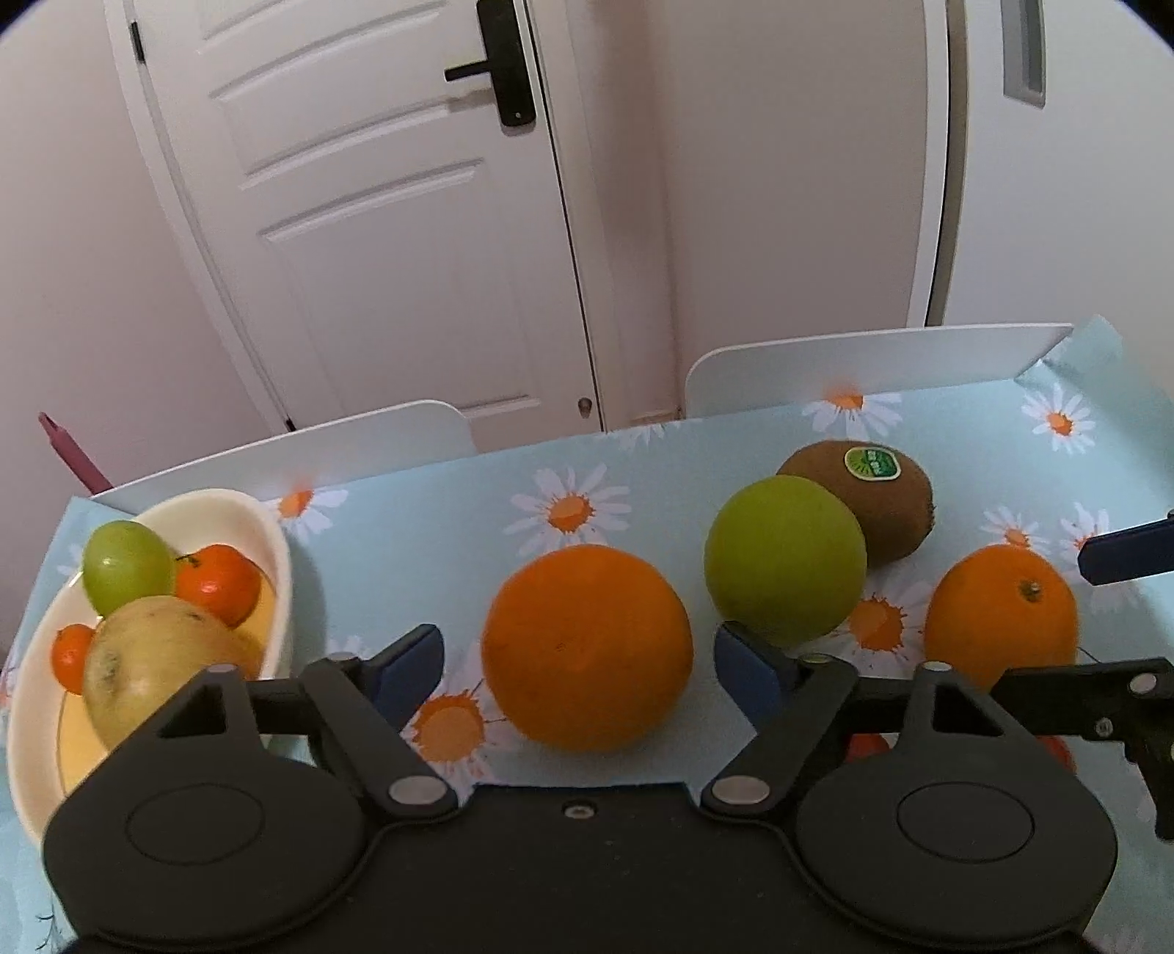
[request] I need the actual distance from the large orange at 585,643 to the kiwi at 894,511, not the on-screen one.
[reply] 11.9 centimetres
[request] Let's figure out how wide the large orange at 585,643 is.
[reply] 5.9 centimetres
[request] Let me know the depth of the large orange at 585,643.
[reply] 13.8 centimetres
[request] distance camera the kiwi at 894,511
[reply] 17.0 centimetres
